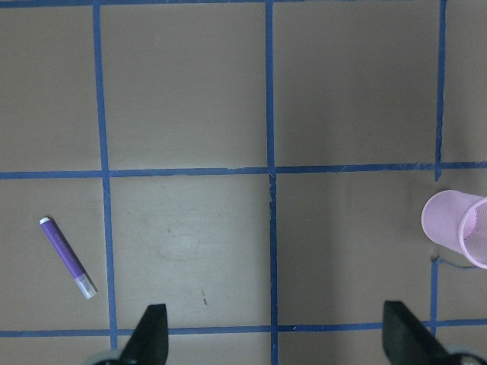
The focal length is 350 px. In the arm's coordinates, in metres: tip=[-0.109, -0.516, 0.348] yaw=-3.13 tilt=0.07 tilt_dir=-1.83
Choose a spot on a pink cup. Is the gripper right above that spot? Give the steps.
Pink cup: pixel (453, 217)
Spot straight below the gripper: (251, 212)
Error right in the picture ≈ 0.249 m
Error up in the picture ≈ -0.001 m
Picture right, in the arm's axes = (cos(yaw), sin(yaw)) = (cos(-3.13), sin(-3.13)) = (-1.000, -0.012)
Picture up, in the arm's axes = (-sin(yaw), cos(yaw)) = (0.012, -1.000)
Move = error right · picture right + error up · picture up = 0.249 · (-1.000, -0.012) + (-0.001) · (0.012, -1.000) = (-0.249, -0.002) m
Target = tip + move = (-0.109, -0.516) + (-0.249, -0.002) = (-0.358, -0.518) m
Length of the move = √((-0.249)² + (-0.002)²) = 0.249 m
Lined up (within 0.02 m)? 0.249 ≥ 0.02, so no
